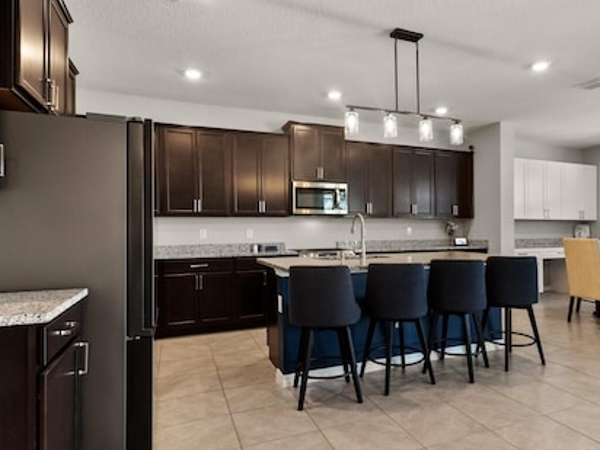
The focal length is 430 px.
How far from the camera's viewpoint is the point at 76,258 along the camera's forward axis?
2.19m

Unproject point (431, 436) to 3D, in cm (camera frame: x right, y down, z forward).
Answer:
(74, 117, 234)

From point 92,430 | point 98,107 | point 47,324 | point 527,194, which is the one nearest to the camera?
point 47,324

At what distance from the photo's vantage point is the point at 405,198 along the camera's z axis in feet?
19.6

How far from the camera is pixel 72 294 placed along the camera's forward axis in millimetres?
2036

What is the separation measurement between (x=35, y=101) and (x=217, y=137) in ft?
9.71

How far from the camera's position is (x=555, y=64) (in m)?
3.66

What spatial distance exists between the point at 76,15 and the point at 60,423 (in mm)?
2650

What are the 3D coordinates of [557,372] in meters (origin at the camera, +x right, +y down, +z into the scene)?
(2.03, 1.17, 3.17)

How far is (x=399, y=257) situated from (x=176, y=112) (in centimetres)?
323

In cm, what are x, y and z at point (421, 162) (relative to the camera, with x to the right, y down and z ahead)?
(179, -91, 608)

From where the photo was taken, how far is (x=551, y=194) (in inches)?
265

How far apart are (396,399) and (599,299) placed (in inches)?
122

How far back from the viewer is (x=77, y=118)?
2185 millimetres

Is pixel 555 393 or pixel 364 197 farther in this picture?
pixel 364 197

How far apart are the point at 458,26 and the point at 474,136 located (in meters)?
3.58

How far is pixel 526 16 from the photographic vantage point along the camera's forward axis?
2.82 m

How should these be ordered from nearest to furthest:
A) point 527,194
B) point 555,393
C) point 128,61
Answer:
1. point 555,393
2. point 128,61
3. point 527,194

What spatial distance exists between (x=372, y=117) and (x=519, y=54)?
2.49 meters

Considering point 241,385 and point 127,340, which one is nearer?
point 127,340

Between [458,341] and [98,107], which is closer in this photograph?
[458,341]

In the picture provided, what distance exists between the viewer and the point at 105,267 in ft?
7.27

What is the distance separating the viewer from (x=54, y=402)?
5.97ft
